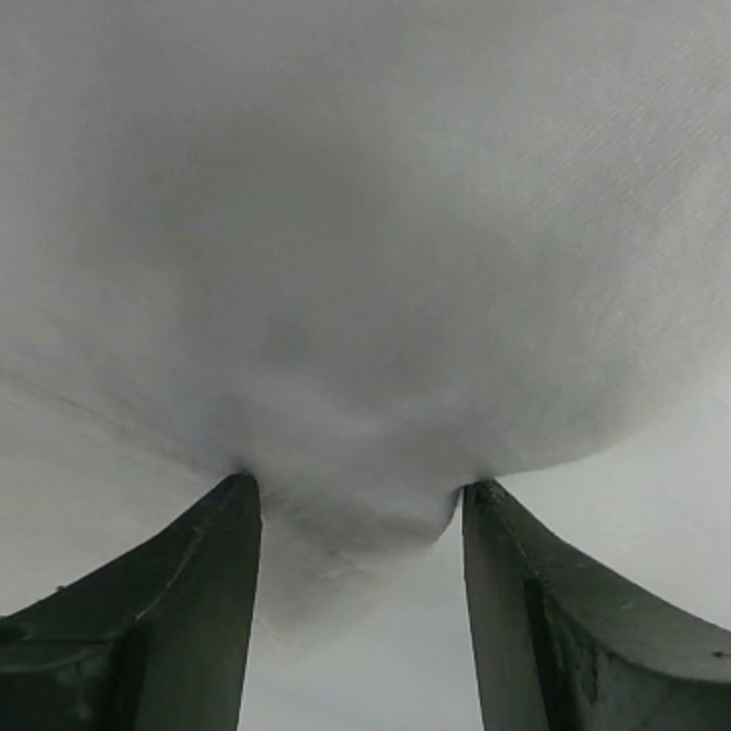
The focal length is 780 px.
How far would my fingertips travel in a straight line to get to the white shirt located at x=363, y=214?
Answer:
58 millimetres
